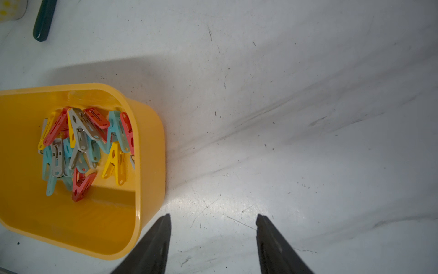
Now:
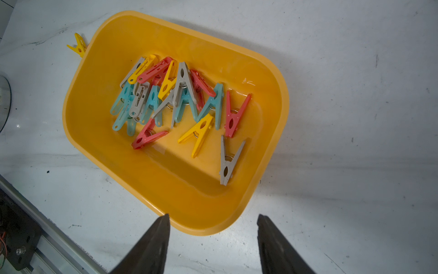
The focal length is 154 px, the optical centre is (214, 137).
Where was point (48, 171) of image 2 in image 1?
[18, 243]
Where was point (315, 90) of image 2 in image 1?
[176, 80]
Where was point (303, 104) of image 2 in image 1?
[172, 97]
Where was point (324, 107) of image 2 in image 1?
[187, 93]
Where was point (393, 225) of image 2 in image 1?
[266, 171]
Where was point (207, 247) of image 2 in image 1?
hidden
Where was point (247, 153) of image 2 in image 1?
hidden
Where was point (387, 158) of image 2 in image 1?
[245, 116]
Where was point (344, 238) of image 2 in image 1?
[237, 198]
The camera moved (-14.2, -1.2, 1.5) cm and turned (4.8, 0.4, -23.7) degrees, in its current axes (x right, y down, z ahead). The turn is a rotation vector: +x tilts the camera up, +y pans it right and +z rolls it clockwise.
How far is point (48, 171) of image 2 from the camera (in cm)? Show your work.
Same point in image 1: (18, 243)
Lens distortion: small, but non-square pixels can throw off triangulation
Estimated depth ≈ 27.9 cm
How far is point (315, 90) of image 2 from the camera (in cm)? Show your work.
Same point in image 1: (176, 80)
Lens distortion: small, but non-square pixels can throw off triangulation
Estimated depth ≈ 18.2 cm
